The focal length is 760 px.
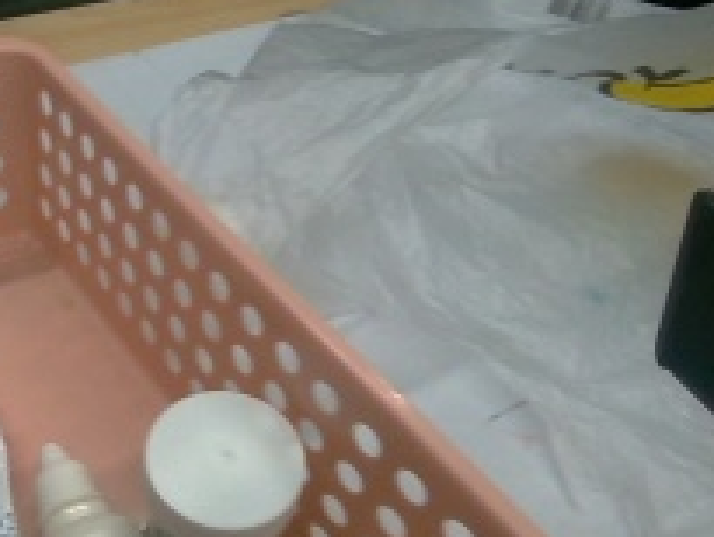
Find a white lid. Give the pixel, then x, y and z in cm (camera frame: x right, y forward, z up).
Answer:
(221, 503), at (-3.3, 17.6, -5.6)

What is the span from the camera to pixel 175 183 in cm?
21.6

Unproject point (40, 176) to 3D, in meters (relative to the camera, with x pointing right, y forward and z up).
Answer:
(-0.122, 0.275, 0.036)

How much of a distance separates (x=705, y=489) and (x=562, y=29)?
0.988ft

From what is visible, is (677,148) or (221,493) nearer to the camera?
(221,493)

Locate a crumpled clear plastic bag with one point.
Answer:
[489, 197]

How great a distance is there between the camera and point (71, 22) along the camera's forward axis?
45.3cm

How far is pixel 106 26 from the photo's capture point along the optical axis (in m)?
0.46

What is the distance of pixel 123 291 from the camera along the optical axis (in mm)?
254

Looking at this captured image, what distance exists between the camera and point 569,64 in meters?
0.47

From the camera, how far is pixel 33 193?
0.28 meters

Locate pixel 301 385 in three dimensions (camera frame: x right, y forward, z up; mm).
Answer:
(-15, 196, -30)

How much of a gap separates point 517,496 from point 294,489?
0.11 m

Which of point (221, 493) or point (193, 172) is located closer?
point (221, 493)

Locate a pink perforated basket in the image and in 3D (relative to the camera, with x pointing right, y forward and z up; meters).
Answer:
(210,319), at (-0.044, 0.220, -0.015)

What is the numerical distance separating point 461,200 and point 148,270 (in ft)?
0.59

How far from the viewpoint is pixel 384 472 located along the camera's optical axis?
0.18m

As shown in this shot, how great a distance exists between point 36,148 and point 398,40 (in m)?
0.24

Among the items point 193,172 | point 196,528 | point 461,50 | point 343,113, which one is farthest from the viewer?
point 461,50

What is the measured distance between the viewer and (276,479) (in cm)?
18.5
